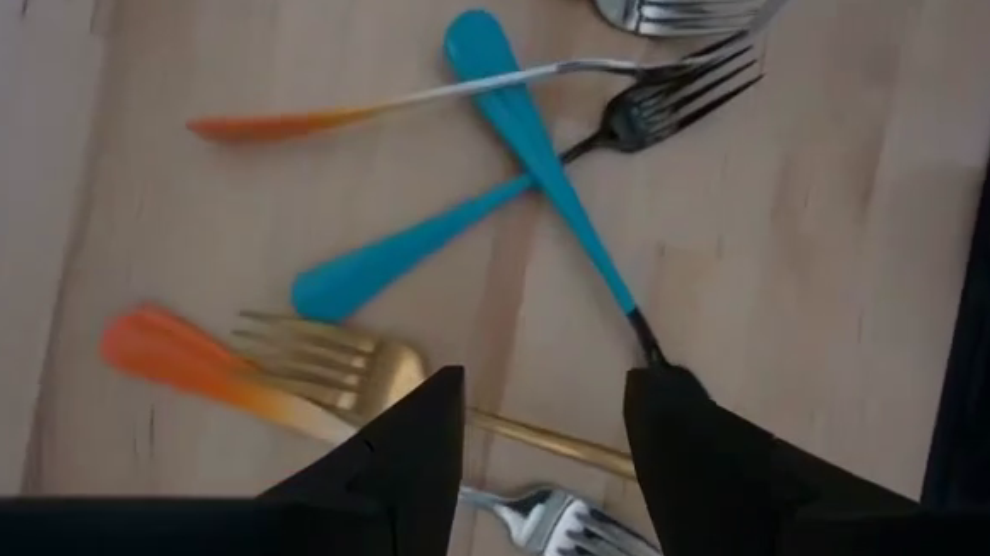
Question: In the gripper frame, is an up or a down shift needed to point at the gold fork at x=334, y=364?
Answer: down

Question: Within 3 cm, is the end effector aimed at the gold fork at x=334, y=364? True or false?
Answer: false

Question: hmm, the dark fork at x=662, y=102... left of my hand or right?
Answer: right

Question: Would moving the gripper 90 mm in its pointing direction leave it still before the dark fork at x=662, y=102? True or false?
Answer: true

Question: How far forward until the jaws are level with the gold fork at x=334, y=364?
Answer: approx. 0.065 m

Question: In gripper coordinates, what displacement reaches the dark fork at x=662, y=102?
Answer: right 0.048 m, up 0.055 m, forward 0.116 m

